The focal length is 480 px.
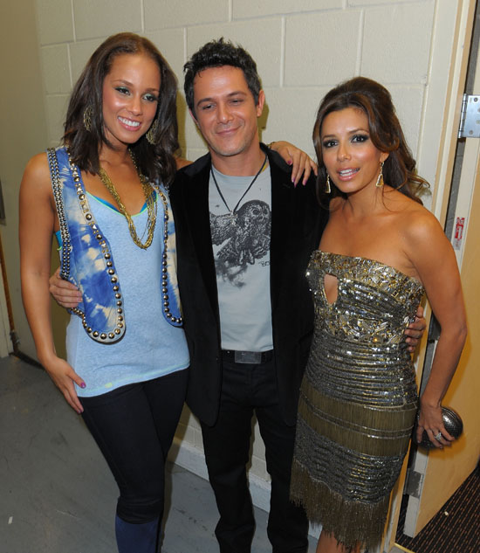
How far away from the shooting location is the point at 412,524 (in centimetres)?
212

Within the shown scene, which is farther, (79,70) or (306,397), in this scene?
(79,70)

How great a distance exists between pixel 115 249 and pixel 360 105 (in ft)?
2.69

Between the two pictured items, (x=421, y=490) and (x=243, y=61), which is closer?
(x=243, y=61)

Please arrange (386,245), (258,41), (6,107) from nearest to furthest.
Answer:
1. (386,245)
2. (258,41)
3. (6,107)

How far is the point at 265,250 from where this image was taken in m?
1.60

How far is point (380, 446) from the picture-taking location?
141cm

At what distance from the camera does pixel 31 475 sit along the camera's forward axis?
8.14 ft

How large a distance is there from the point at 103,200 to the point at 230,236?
43 cm

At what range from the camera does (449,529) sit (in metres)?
2.17

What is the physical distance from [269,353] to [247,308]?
171 mm

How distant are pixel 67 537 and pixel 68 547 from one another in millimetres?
55

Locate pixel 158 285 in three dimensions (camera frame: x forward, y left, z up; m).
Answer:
(1.51, 0.26, -0.03)

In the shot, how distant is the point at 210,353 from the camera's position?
1619 millimetres

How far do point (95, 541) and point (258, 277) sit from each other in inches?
56.0

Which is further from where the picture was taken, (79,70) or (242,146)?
(79,70)

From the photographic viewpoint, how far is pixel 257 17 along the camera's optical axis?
183cm

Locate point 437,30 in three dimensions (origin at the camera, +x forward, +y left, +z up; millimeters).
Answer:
(1458, -599, 746)

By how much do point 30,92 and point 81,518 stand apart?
7.78ft

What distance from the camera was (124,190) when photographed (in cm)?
149

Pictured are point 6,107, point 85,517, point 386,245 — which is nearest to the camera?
point 386,245

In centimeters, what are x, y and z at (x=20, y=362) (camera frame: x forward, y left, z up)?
(370, 169, -66)

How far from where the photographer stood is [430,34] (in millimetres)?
1473
